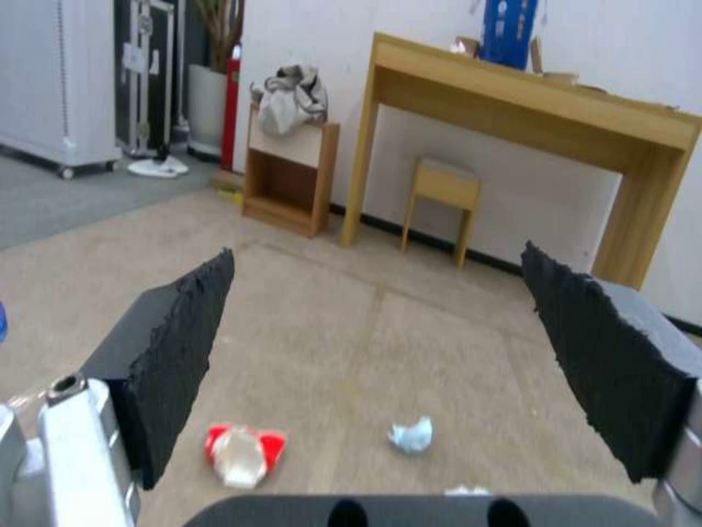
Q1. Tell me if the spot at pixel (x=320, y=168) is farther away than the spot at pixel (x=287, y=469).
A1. Yes

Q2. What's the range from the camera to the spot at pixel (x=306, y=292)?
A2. Close to 4.5 ft.

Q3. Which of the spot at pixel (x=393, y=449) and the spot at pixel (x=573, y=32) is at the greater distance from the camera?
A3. The more distant is the spot at pixel (x=573, y=32).

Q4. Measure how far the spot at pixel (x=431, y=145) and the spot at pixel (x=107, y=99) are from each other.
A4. About 6.0 ft, straight-line.

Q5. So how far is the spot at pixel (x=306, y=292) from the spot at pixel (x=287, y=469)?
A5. Roughly 2.2 ft in a straight line.

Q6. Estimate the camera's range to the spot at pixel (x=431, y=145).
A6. It's about 7.1 ft away.

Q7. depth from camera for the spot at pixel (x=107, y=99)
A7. I'd say 6.2 ft.

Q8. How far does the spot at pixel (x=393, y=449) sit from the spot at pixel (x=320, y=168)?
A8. ~4.0 ft

